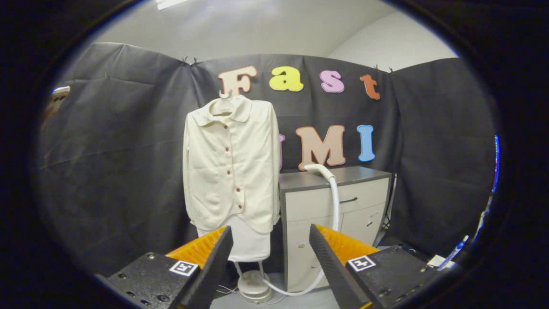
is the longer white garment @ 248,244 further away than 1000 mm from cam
no
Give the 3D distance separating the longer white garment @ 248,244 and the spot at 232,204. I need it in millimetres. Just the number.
221
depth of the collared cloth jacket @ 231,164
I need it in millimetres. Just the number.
604
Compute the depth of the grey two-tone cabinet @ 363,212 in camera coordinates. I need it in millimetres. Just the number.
603
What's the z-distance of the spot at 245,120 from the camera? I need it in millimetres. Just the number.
614
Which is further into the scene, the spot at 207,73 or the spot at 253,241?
spot at 207,73
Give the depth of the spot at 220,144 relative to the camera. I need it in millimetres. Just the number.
615
